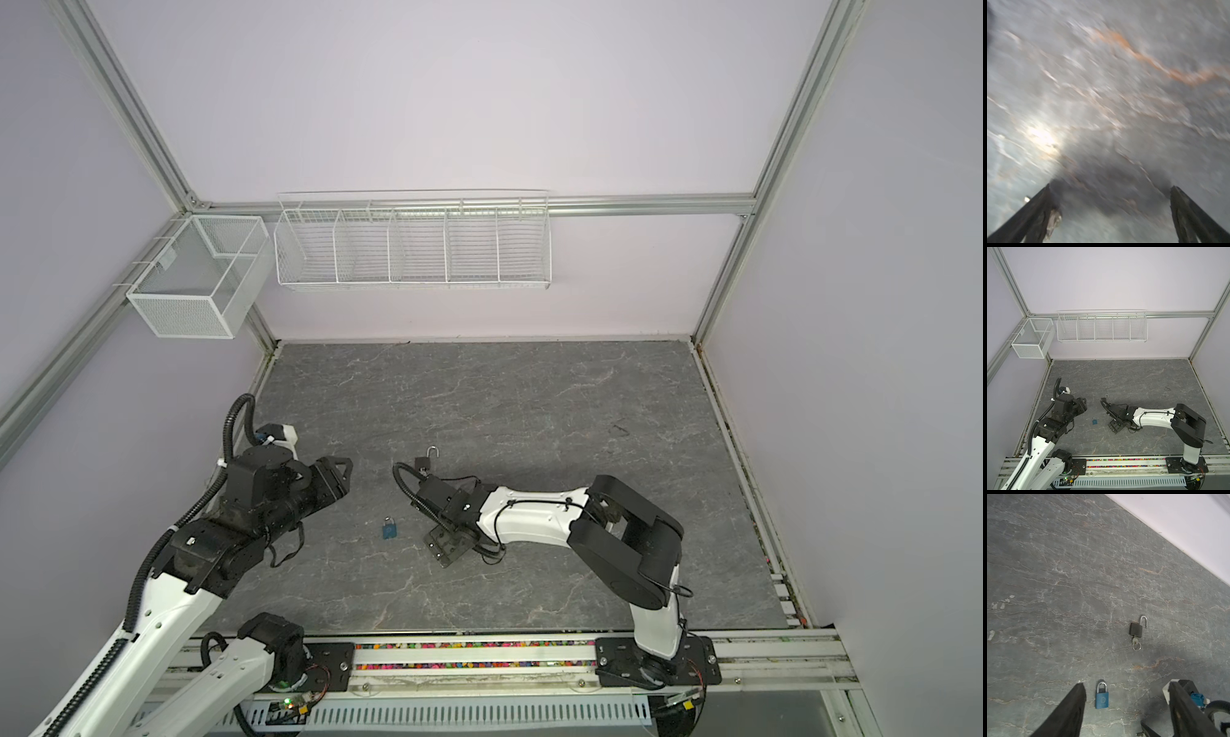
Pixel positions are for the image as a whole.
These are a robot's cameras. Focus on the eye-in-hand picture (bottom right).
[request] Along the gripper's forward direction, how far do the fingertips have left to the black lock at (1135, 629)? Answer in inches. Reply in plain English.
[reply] Projected onto the approach axis, the distance from the fingertips to the black lock at (1135, 629) comes to 8.8 inches.
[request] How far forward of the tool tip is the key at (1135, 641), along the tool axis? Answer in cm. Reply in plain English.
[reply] The gripper's remaining advance to be level with the key at (1135, 641) is 20.9 centimeters.
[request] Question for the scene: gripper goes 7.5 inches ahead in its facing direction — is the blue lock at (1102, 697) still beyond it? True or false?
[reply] False.
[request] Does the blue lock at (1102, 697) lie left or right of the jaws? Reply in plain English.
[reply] The lateral correction needed for the blue lock at (1102, 697) is to the left.
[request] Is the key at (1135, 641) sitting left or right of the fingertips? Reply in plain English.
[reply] The side of the gripper that the key at (1135, 641) is on is the right.
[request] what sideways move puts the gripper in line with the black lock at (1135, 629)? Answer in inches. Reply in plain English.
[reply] The left/right gap between the gripper fingers and the black lock at (1135, 629) measures 1.3 inches right.
